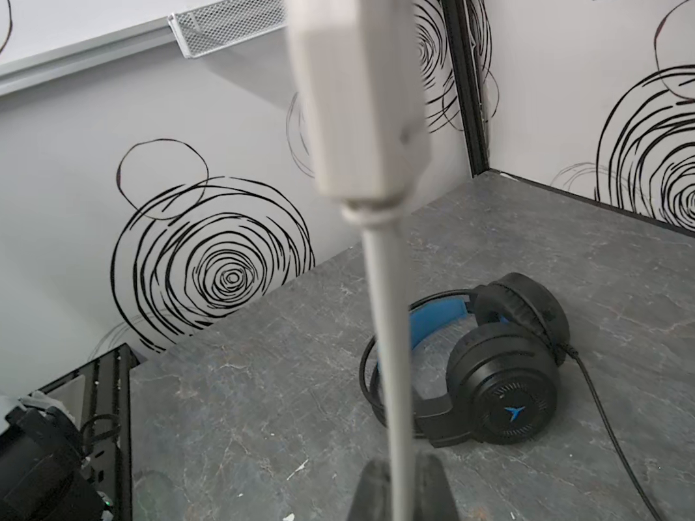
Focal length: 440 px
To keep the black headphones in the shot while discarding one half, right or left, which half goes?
left
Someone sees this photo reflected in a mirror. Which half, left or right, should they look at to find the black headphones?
left
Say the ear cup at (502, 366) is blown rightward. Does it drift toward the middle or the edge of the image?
the edge
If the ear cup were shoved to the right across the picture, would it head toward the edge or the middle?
the edge
